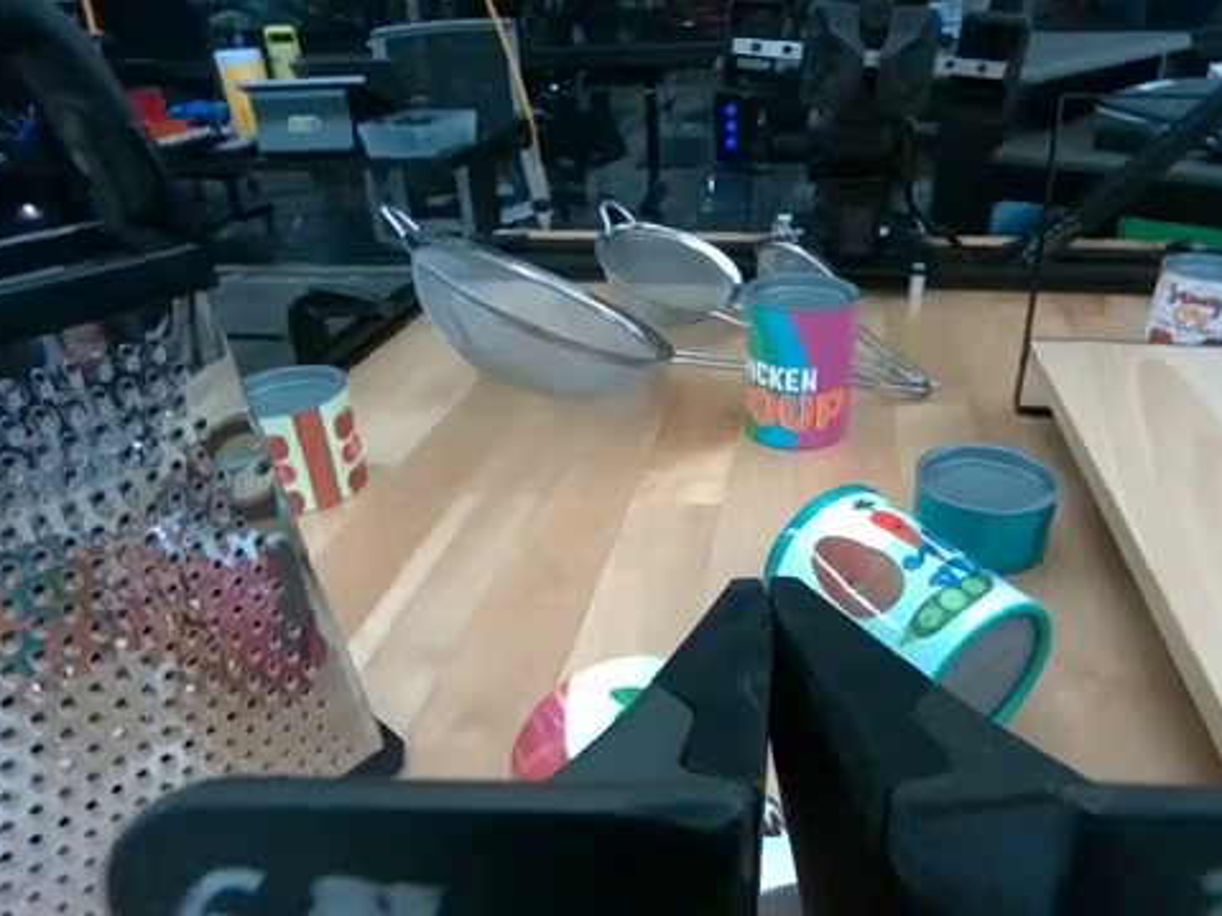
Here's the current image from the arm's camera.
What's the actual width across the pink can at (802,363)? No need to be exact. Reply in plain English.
The width across the pink can at (802,363) works out to 6 cm.
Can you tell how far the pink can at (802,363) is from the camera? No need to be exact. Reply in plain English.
Looking through the camera, the pink can at (802,363) is about 45 cm away.
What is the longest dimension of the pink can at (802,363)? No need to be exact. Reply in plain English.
Lengthwise, the pink can at (802,363) comes in at around 10 cm.
